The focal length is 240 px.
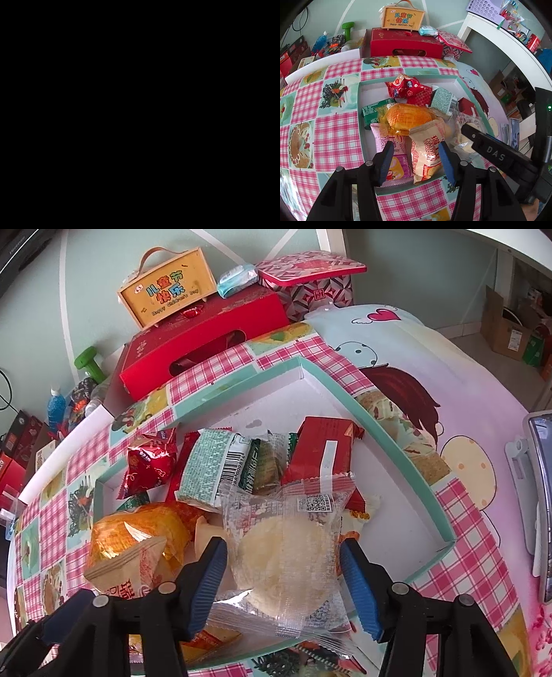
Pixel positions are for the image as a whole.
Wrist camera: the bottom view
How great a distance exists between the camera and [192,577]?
0.081m

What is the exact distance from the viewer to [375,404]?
0.214 metres

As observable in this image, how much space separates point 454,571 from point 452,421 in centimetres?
13.5

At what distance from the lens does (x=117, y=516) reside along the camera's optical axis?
145mm

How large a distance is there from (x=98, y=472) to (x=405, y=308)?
1053 millimetres

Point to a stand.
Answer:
[520,480]

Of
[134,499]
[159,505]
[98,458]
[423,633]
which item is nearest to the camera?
[423,633]

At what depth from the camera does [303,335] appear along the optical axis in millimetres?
298

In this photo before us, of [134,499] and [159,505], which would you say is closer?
[159,505]

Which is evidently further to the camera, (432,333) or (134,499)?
(432,333)

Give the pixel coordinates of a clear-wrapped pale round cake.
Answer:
(284, 554)

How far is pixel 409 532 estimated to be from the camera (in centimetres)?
14.6

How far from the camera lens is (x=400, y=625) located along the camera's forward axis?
0.051m

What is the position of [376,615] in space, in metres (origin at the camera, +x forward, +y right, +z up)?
(0.060, 0.033, -0.052)

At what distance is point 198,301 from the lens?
0.476 metres

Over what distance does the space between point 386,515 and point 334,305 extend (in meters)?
0.476

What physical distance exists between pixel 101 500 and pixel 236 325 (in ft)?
1.171

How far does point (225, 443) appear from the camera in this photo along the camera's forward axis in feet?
0.566

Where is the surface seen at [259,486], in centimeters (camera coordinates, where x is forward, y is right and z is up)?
(17.2, -1.2, -2.4)
